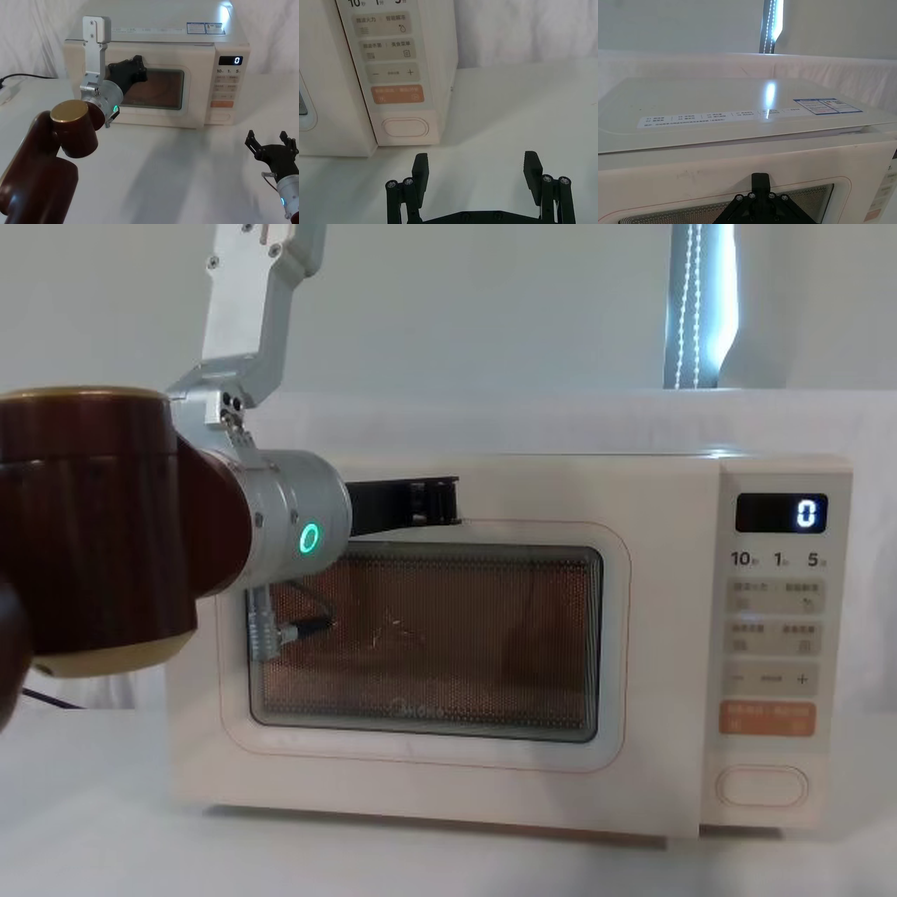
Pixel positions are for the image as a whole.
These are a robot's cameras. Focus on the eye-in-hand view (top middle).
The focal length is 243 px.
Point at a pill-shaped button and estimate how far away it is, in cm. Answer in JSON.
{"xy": [407, 127], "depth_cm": 29.0}
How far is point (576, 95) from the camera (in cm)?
40.9
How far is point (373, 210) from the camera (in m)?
0.238
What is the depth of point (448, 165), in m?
0.287
